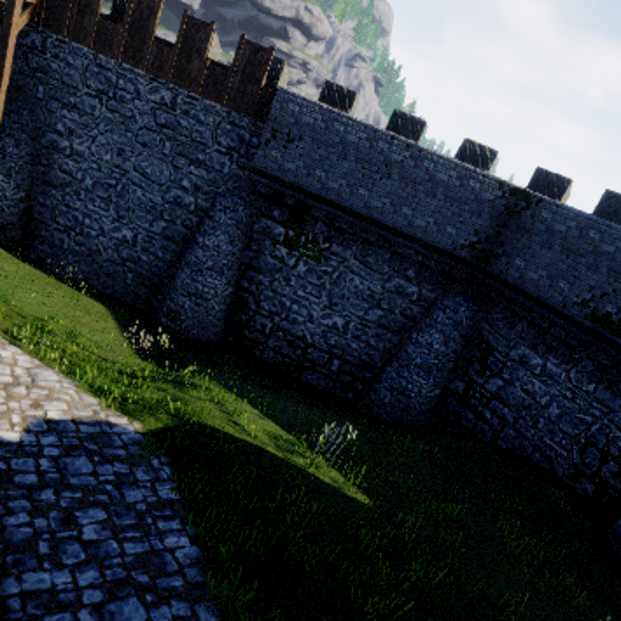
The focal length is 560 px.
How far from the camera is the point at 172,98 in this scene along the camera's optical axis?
19199mm

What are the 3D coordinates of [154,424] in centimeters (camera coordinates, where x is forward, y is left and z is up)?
(1052, 301, -221)

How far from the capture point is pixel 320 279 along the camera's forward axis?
64.7 feet

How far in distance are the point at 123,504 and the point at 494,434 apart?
41.5 feet

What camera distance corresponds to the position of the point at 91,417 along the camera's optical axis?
9.92 meters

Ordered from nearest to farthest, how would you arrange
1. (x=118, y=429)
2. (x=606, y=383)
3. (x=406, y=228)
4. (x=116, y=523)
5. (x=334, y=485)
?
(x=116, y=523), (x=118, y=429), (x=334, y=485), (x=606, y=383), (x=406, y=228)

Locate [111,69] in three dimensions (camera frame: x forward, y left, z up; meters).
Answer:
(19.34, 6.80, 8.11)

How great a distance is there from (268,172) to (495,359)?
372 inches

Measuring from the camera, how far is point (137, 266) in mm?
20915

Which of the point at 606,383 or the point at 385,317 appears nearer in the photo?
the point at 606,383

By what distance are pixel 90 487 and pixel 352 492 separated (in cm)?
532

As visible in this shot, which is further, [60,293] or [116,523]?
[60,293]

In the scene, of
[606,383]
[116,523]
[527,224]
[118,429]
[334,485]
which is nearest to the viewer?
[116,523]

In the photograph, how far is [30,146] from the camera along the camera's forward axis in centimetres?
2027

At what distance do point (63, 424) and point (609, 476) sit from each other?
13449mm

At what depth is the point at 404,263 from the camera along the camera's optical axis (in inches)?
750

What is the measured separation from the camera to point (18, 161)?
2008 cm

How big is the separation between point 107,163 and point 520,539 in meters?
17.6

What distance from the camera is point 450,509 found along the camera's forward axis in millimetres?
11994

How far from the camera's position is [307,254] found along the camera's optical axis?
19.6 m

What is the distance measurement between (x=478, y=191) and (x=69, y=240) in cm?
1477

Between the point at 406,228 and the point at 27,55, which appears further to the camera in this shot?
the point at 27,55

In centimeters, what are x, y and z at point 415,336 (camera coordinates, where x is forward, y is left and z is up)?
(1872, -345, -93)
